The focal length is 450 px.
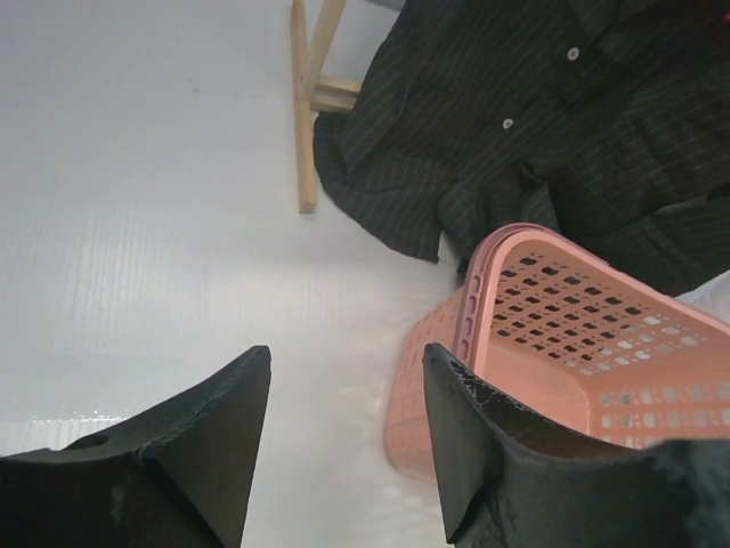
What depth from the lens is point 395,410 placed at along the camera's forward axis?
1.262 feet

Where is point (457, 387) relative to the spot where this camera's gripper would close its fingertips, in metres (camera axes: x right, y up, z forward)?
(0.028, 0.000, -0.047)

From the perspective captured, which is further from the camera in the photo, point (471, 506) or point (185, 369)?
point (185, 369)

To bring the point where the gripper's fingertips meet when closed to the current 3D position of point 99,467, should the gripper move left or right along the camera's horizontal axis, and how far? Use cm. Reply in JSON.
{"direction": "left", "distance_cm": 2.4}

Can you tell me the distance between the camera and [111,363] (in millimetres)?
339

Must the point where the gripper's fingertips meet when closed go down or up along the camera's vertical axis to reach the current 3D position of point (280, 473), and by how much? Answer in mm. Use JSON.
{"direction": "down", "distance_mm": 134}

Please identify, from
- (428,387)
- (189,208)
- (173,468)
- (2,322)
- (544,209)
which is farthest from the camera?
(544,209)

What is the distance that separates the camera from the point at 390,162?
483 millimetres

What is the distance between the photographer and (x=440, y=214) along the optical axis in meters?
0.48

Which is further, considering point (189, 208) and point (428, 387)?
point (189, 208)

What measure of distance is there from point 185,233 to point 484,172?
339 mm

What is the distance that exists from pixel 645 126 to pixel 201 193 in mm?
412

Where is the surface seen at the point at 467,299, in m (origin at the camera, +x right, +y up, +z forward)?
(0.059, -0.013, 0.273)

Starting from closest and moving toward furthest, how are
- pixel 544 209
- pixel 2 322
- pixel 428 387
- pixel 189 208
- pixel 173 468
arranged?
pixel 173 468
pixel 428 387
pixel 2 322
pixel 189 208
pixel 544 209

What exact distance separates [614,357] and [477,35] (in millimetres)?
357

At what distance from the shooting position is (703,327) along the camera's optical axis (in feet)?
1.19

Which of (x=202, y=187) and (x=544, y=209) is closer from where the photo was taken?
(x=202, y=187)

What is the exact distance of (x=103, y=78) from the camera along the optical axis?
416 millimetres

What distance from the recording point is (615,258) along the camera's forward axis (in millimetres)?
499

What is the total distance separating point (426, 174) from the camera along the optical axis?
490 mm

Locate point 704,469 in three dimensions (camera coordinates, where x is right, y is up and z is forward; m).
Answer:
(0.024, -0.014, 0.032)

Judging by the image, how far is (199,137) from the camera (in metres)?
0.43

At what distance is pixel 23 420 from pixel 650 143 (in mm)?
555

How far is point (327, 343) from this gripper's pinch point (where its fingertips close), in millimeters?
267

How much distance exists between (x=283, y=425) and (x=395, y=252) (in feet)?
0.68

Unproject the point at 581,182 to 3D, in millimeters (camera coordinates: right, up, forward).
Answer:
(221, 101, 463)

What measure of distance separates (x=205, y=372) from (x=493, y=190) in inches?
14.17
